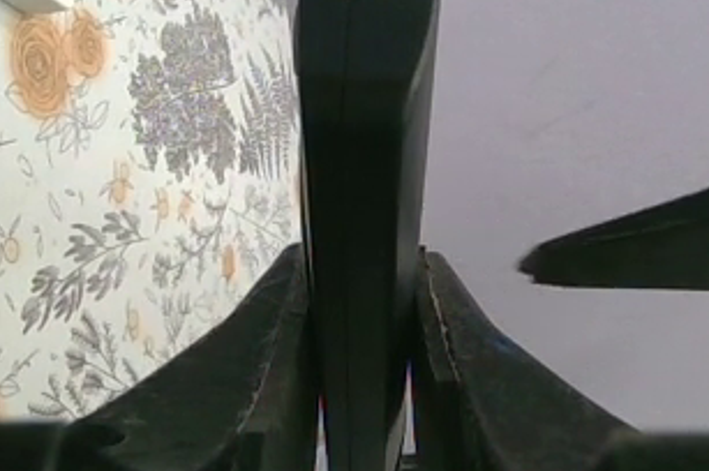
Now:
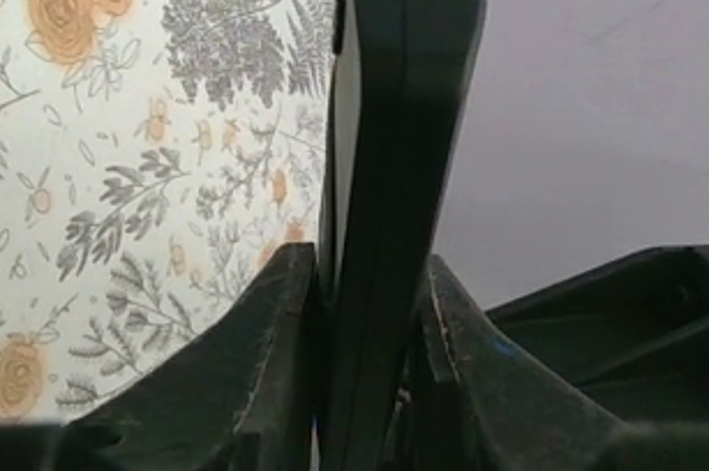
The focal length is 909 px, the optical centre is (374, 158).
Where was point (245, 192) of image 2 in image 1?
[197, 265]
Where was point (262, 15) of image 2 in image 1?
[217, 93]
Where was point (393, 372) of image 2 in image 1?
on the gripper
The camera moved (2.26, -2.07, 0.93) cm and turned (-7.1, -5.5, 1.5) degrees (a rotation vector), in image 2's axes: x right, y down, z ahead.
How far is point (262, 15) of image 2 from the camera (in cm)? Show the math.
Same point in image 1: (217, 93)
Lens distortion: small
Corrected for the turn = (217, 93) rotated by (7.1, 5.5, -1.5) degrees = (301, -17)
Parallax in x = 301 - 262 = 39 px
Pixels from centre = 301 - 374 = -73 px
Depth = (focal length * move right - pixels from centre * move ahead) / parallax = (909 * 2.26 - (-73) * 0.93) / 39 = (2054.34 - (-67.89)) / 39 = 2122.23 / 39 = 54.4 cm
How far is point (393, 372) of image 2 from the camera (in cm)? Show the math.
Same point in image 1: it moves with the camera, so can't triangulate
Depth: about 11.4 cm
